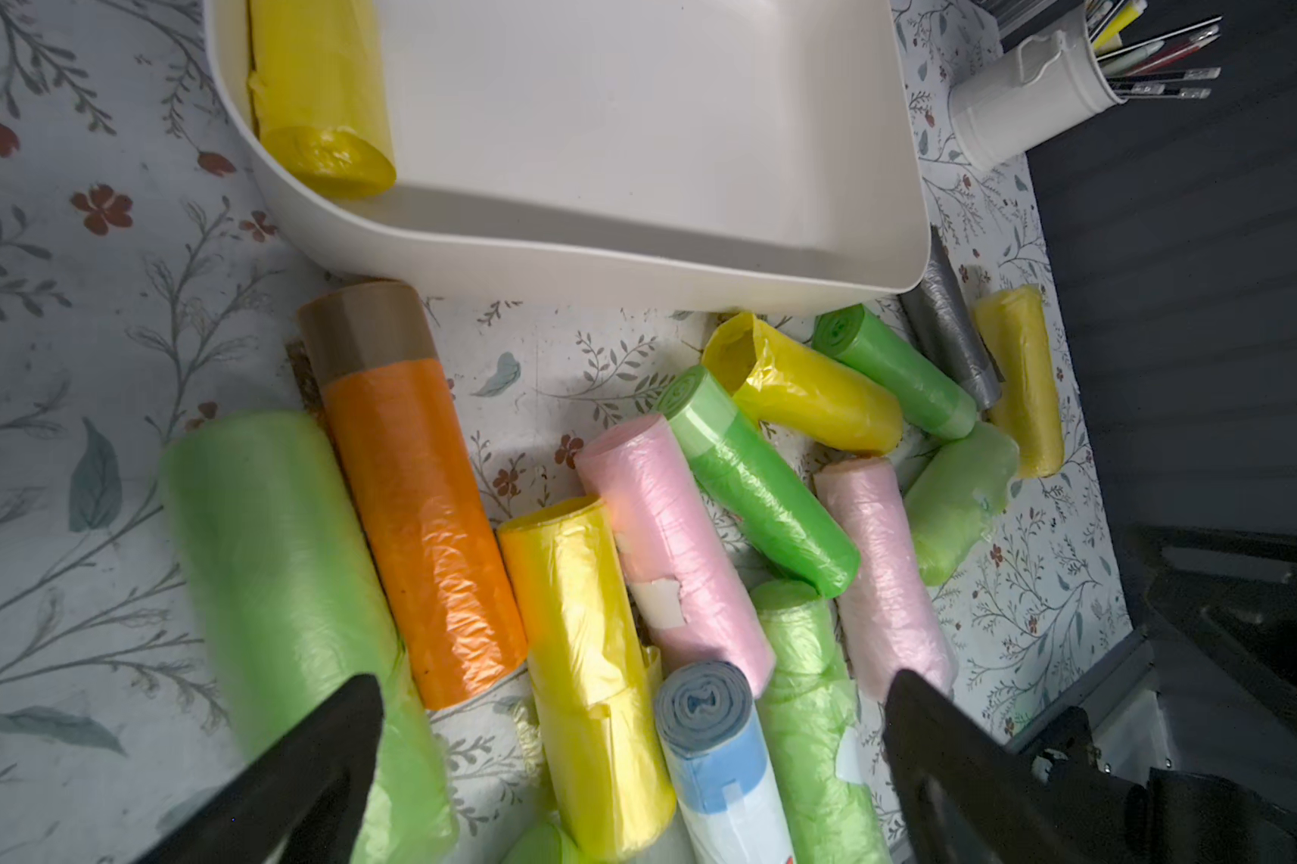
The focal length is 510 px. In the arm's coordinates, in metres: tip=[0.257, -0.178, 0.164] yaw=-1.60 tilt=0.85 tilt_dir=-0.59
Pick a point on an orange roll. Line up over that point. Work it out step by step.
Orange roll: at (423, 521)
Going straight down, the gripper lands at: (475, 615)
Error right in the picture ≈ -0.020 m
Error up in the picture ≈ 0.031 m
Picture right, in the arm's axes = (cos(yaw), sin(yaw)) = (cos(-1.60), sin(-1.60)) = (-0.029, -1.000)
Picture up, in the arm's axes = (-sin(yaw), cos(yaw)) = (1.000, -0.029)
Move = error right * picture right + error up * picture up = -0.020 * (-0.029, -1.000) + 0.031 * (1.000, -0.029) = (0.032, 0.019) m
Goal = tip + move = (0.257, -0.178) + (0.032, 0.019) = (0.289, -0.159) m
Distance to move = sqrt(0.032^2 + 0.019^2) = 0.037 m
Already lined up (within 0.02 m)? 0.037 >= 0.02, so no
